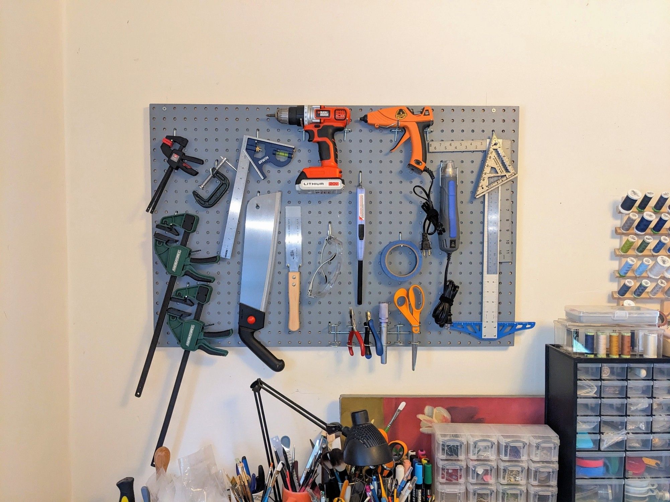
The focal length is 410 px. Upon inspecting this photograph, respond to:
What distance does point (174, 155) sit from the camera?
1345 mm

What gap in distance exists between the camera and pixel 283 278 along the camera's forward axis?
1.39 metres

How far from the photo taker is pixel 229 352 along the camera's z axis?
1415mm

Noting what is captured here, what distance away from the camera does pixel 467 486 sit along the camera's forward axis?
1.29 meters

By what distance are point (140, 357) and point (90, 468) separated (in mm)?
420

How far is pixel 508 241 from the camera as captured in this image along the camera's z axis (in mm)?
1402

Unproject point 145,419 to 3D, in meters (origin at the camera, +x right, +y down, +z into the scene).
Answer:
(-0.66, 0.58, 1.42)

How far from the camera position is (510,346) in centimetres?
143

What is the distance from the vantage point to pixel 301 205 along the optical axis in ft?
4.55

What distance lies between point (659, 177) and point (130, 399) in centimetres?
197

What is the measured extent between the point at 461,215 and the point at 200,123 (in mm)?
931

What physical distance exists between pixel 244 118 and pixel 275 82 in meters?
0.16

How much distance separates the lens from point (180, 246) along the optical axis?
4.39ft

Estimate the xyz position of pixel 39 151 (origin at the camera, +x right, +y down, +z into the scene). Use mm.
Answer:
(-914, -309, 1265)

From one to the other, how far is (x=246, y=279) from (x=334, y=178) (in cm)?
44

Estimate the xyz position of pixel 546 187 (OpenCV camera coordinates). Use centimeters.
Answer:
(73, -22, 141)

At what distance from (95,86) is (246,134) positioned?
0.53m

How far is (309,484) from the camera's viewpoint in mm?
1242
